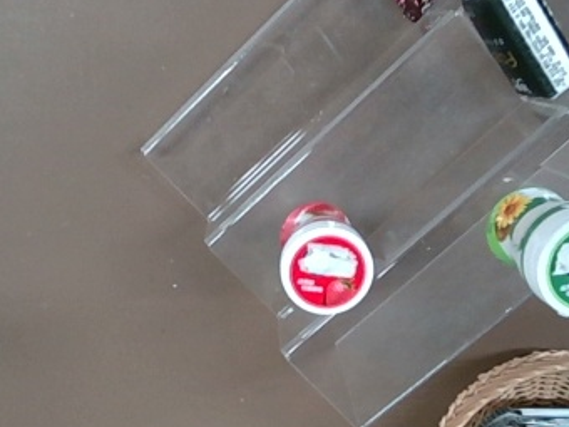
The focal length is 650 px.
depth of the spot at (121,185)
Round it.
Approx. 21in.

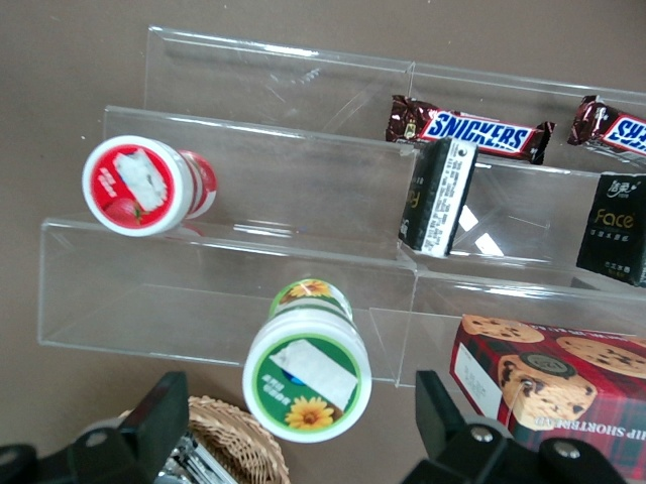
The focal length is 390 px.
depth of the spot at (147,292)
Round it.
Approx. 10in.

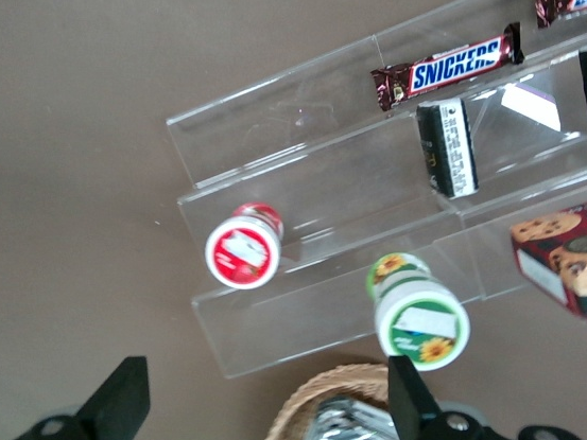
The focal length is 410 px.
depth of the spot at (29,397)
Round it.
Approx. 22in.

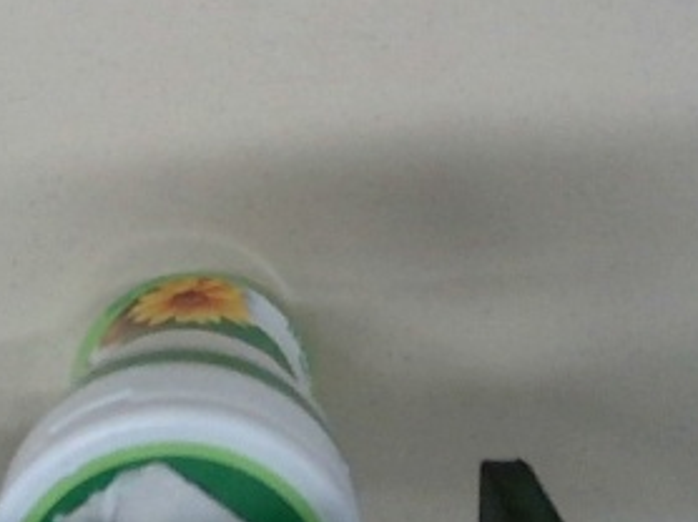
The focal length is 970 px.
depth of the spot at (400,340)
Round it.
Approx. 9in.

